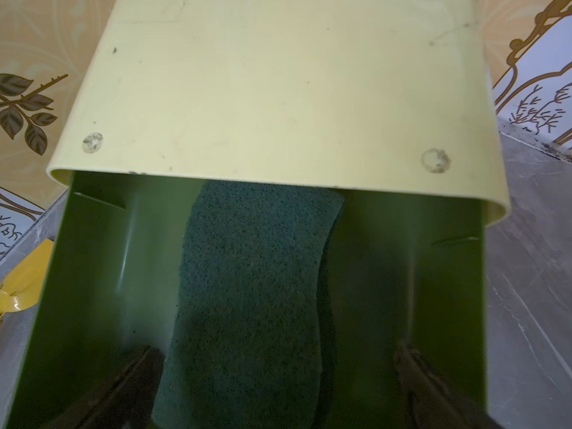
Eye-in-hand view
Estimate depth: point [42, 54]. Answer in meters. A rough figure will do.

0.31m.

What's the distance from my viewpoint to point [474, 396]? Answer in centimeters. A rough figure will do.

10cm.

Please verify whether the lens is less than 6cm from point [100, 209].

No.

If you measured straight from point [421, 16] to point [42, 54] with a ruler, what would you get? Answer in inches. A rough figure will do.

17in.

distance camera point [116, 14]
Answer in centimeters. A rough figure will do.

13cm.

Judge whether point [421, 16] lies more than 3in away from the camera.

Yes.

